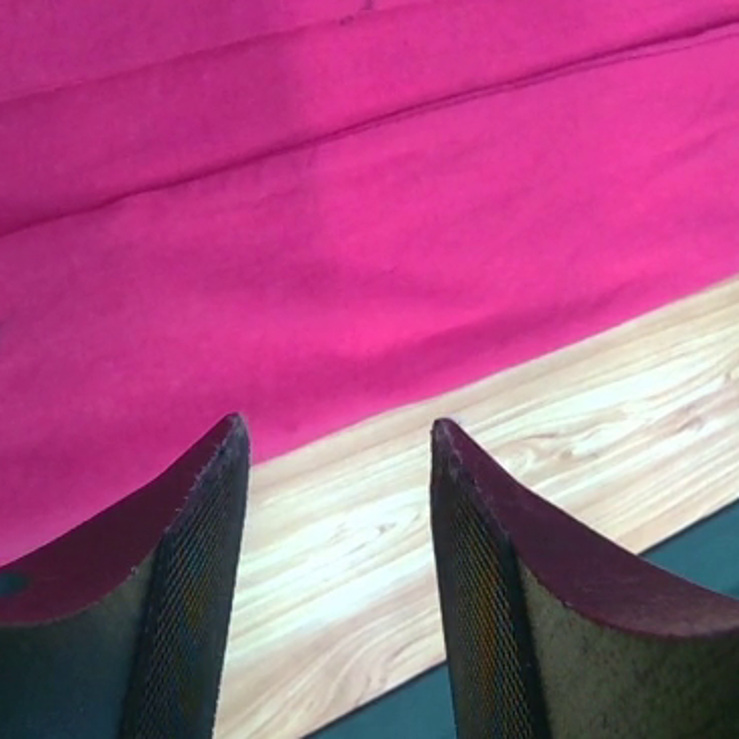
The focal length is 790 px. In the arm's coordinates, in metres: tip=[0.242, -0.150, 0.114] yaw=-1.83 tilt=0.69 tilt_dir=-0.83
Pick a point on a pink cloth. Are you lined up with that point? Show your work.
Pink cloth: pixel (89, 150)
Going straight down, the gripper lands at: (201, 308)
Offset right in the picture ≈ -0.029 m
Offset up in the picture ≈ 0.048 m
Picture right, in the arm's axes = (cos(yaw), sin(yaw)) = (cos(-1.83), sin(-1.83)) = (-0.256, -0.967)
Picture up, in the arm's axes = (-sin(yaw), cos(yaw)) = (0.967, -0.256)
Move = offset right · picture right + offset up · picture up = -0.029 · (-0.256, -0.967) + 0.048 · (0.967, -0.256) = (0.054, 0.016) m
Goal = tip + move = (0.242, -0.150) + (0.054, 0.016) = (0.296, -0.134) m
Distance to move = √(0.054² + 0.016²) = 0.056 m
Lined up (within 0.02 m)? 0.056 ≥ 0.02, so no
